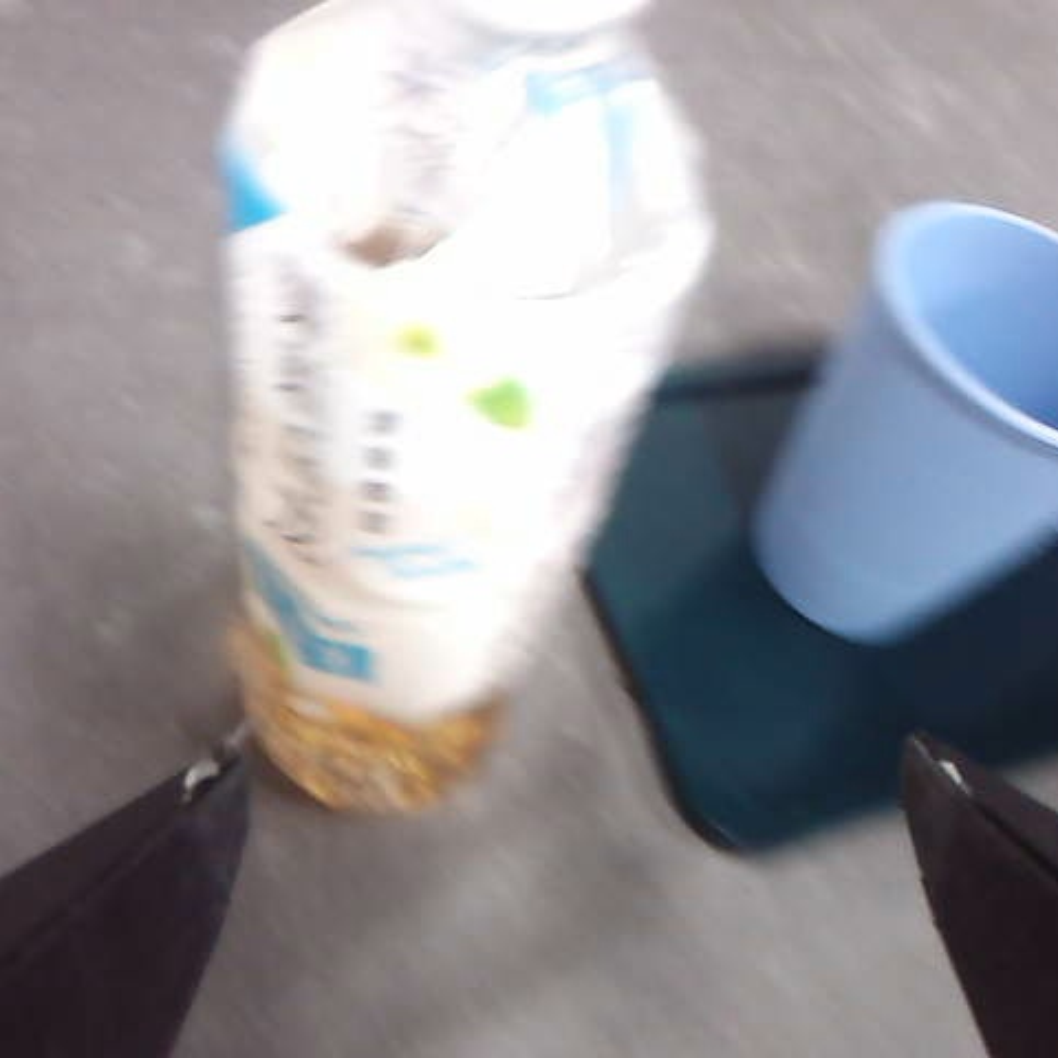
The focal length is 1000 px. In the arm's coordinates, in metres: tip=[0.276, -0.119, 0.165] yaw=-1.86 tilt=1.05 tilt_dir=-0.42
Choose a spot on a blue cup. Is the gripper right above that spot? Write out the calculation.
Blue cup: pixel (887, 512)
Going straight down, the gripper lands at: (452, 1035)
Error right in the image ≈ 0.096 m
Error up in the image ≈ 0.113 m
Image right, in the arm's axes = (cos(yaw), sin(yaw)) = (cos(-1.86), sin(-1.86)) = (-0.285, -0.958)
Image up, in the arm's axes = (-sin(yaw), cos(yaw)) = (0.958, -0.285)
Move = error right × image right + error up × image up = 0.096 × (-0.285, -0.958) + 0.113 × (0.958, -0.285) = (0.081, -0.124) m
Goal = tip + move = (0.276, -0.119) + (0.081, -0.124) = (0.357, -0.243) m
Length of the move = √(0.081² + (-0.124)²) = 0.148 m
Lined up (within 0.02 m)? 0.148 ≥ 0.02, so no
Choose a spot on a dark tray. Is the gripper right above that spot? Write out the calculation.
Dark tray: pixel (779, 721)
Going straight down, the gripper lands at: (452, 1035)
Error right in the image ≈ 0.086 m
Error up in the image ≈ 0.085 m
Image right, in the arm's axes = (cos(yaw), sin(yaw)) = (cos(-1.86), sin(-1.86)) = (-0.285, -0.958)
Image up, in the arm's axes = (-sin(yaw), cos(yaw)) = (0.958, -0.285)
Move = error right × image right + error up × image up = 0.086 × (-0.285, -0.958) + 0.085 × (0.958, -0.285) = (0.057, -0.107) m
Goal = tip + move = (0.276, -0.119) + (0.057, -0.107) = (0.333, -0.226) m
Length of the move = √(0.057² + (-0.107)²) = 0.121 m
Lined up (within 0.02 m)? 0.121 ≥ 0.02, so no
